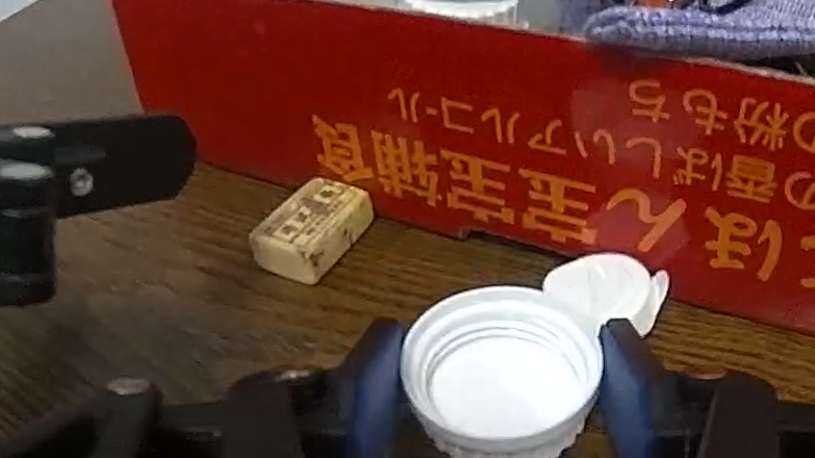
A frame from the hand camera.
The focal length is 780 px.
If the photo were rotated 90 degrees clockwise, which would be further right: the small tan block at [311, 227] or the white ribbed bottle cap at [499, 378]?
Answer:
The small tan block.
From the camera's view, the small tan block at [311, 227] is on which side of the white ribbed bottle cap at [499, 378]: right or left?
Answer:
Left.
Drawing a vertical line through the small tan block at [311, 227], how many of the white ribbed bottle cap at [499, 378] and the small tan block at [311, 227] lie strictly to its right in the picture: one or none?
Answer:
One.
